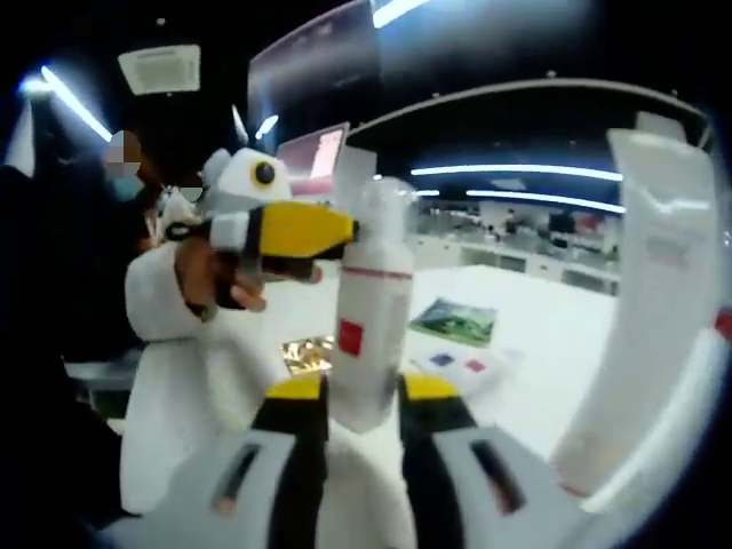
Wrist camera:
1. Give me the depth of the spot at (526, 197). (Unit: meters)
4.11 m
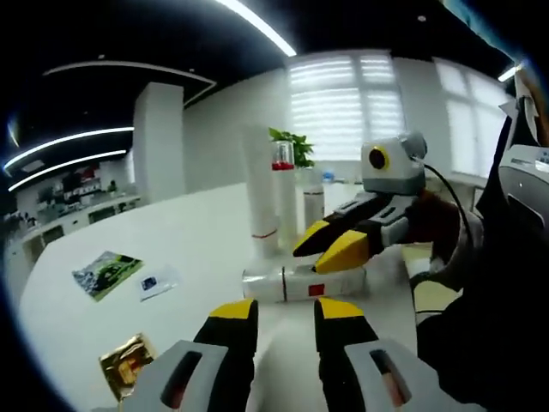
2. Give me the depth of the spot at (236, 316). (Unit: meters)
0.08 m
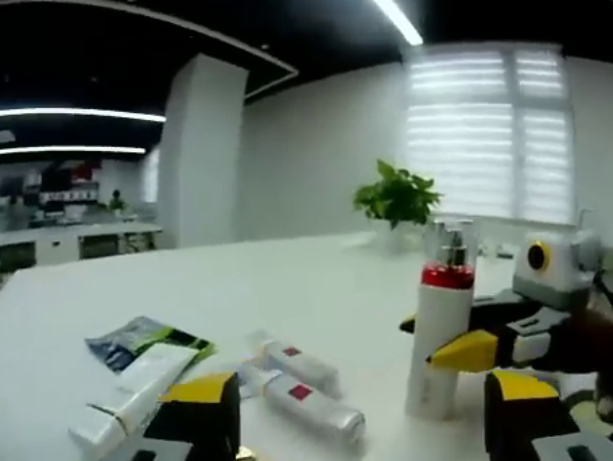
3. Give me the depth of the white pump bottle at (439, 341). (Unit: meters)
0.18 m
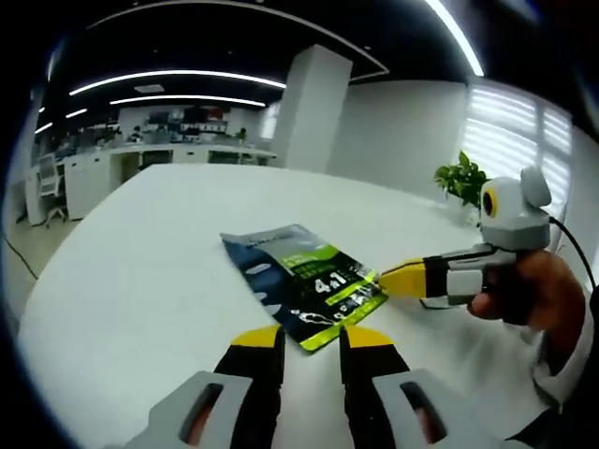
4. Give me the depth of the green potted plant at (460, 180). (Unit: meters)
0.75 m
